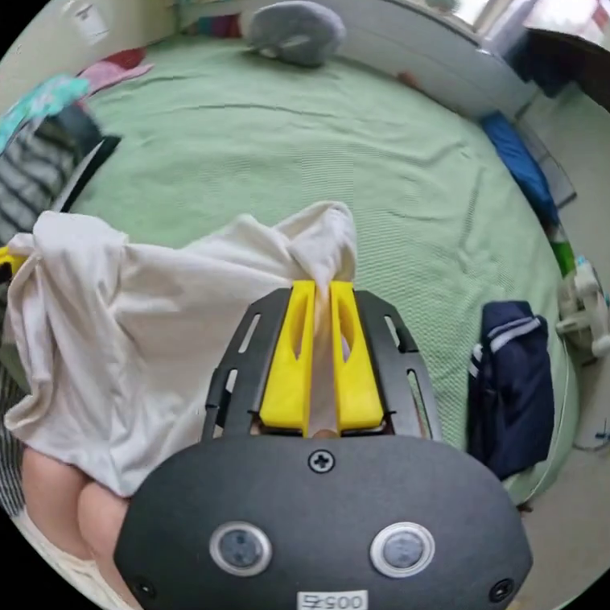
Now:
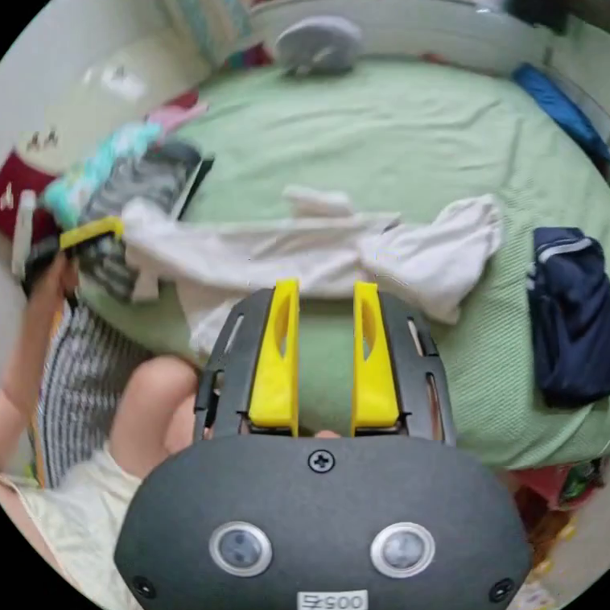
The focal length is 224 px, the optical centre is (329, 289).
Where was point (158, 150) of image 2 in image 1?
[53, 123]
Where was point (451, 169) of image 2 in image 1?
[409, 217]
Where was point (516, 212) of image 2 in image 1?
[468, 279]
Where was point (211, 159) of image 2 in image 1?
[115, 140]
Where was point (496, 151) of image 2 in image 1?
[456, 201]
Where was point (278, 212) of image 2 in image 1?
[178, 237]
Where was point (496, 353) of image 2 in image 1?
hidden
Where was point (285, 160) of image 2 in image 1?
[203, 160]
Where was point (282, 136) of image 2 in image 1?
[211, 126]
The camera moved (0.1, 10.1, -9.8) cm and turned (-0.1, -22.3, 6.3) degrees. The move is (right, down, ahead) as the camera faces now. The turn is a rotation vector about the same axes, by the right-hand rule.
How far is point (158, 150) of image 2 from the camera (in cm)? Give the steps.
In image 1: (53, 123)
Lens distortion: too large to triangulate
Depth ~ 37.9 cm
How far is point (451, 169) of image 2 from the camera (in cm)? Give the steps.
In image 1: (409, 217)
Lens distortion: too large to triangulate
Depth ~ 39.1 cm
